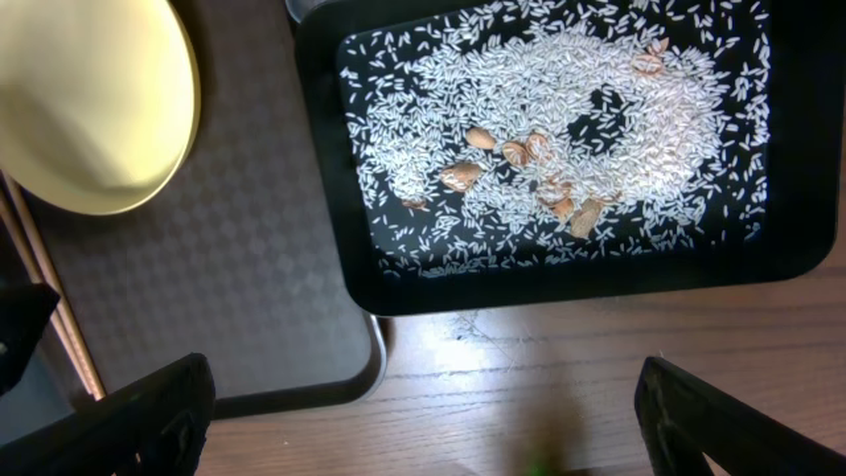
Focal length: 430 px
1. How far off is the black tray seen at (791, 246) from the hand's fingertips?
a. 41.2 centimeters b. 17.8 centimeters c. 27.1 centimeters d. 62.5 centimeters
c
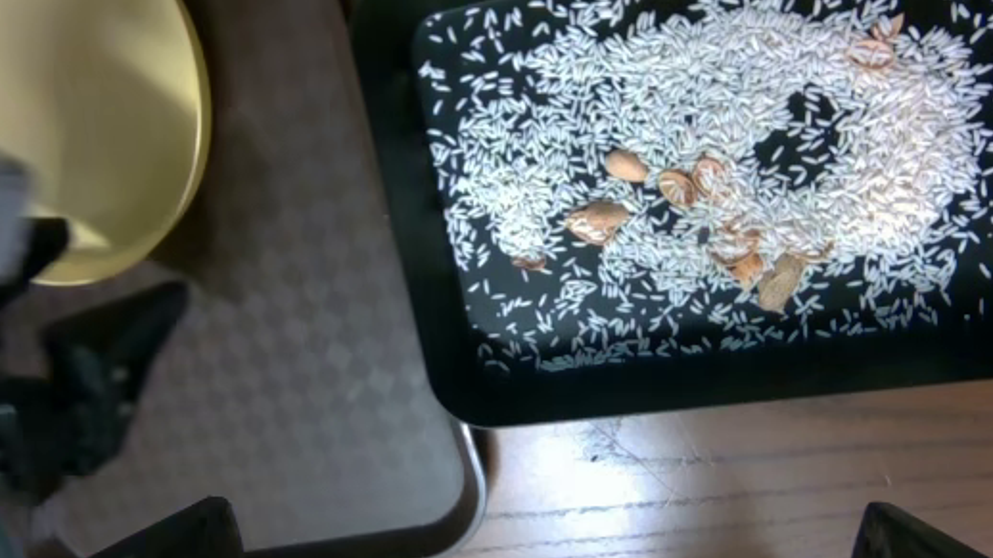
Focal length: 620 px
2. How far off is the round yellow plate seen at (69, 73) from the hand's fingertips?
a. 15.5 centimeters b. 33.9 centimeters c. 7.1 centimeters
b
